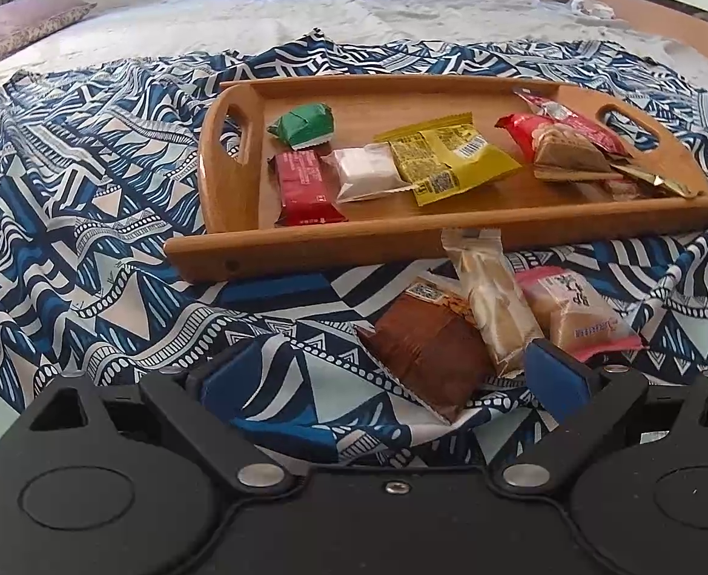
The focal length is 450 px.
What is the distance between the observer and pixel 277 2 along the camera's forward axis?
0.982m

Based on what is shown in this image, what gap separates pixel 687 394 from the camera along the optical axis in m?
0.074

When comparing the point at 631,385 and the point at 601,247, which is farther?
the point at 601,247

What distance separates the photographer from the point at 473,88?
1.341 feet

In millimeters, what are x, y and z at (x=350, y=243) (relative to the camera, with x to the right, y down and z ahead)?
(-1, -20, 209)

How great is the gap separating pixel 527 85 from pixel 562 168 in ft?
0.702

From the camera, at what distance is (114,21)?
957mm

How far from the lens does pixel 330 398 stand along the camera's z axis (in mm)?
167

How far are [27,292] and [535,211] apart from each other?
26.5cm

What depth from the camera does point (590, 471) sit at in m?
0.057

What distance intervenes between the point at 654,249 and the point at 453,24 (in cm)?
73.0

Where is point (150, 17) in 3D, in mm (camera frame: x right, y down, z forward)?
(-550, -673, 934)

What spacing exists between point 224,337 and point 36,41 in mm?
1370

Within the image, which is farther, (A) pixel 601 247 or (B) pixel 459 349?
(A) pixel 601 247

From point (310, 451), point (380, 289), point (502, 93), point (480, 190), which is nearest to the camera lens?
point (310, 451)

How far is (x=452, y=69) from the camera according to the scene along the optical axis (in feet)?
1.601

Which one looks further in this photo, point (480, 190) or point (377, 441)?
point (480, 190)

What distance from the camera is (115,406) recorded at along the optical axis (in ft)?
0.291

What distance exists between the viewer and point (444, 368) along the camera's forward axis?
161 millimetres

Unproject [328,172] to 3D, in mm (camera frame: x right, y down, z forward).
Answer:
(-16, -68, 265)

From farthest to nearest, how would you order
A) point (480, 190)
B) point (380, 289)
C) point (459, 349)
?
point (480, 190), point (380, 289), point (459, 349)

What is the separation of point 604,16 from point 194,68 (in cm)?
127.5

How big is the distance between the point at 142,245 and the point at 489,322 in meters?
0.185
